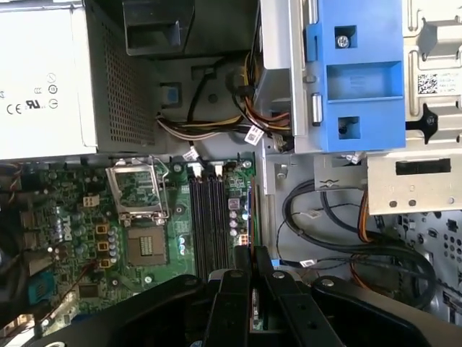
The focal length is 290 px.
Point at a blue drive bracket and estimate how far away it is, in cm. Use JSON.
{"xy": [355, 53], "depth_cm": 13.5}
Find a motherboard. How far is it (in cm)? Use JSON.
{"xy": [108, 256], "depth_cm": 30.3}
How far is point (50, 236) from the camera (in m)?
0.303
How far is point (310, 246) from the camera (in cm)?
31.0
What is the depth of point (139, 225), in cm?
29.9
